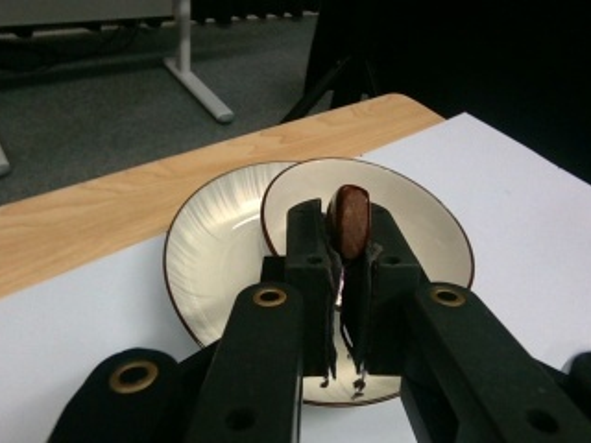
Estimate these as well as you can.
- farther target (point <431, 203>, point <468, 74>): Point <468, 74>
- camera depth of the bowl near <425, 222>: 0.23 m
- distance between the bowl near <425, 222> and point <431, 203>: 0.01 m
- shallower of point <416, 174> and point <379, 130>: Point <416, 174>
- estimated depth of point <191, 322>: 0.20 m
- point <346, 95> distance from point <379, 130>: 1.10 m
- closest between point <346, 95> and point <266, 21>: Point <346, 95>
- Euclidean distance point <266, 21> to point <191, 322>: 2.48 m
